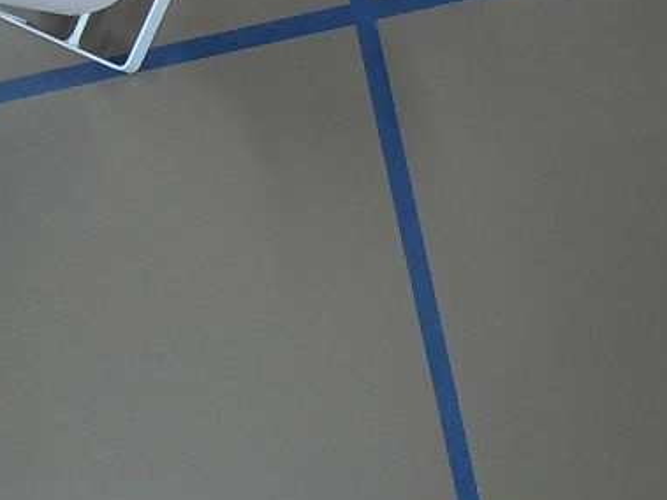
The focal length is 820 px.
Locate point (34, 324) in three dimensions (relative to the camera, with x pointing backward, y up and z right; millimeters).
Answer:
(-397, -35, -140)

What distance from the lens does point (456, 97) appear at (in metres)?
0.368

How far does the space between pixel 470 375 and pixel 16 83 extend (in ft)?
0.824

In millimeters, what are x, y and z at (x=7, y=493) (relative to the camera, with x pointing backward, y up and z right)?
(-406, -115, -153)

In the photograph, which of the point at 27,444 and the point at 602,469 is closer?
the point at 602,469

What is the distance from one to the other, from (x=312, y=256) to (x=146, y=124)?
0.098 m

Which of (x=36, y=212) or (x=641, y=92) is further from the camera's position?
(x=36, y=212)

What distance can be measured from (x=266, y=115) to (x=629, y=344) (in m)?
0.197

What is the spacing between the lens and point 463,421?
0.382 meters

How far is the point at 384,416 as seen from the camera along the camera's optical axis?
15.16 inches

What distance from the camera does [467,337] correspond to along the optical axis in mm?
378

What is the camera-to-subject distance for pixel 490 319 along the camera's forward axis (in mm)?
376

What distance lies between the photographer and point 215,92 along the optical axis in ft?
1.241

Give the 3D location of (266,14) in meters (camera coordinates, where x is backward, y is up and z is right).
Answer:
(-0.373, 0.108, -0.031)

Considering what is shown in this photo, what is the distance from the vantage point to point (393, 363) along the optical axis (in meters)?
0.382

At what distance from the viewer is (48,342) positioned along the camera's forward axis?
0.397 m

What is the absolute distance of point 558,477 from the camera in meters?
0.381

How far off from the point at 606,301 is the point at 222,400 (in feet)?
0.600

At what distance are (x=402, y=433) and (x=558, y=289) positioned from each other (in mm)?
98

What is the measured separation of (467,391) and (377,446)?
0.049 metres

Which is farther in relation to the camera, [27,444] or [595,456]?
[27,444]
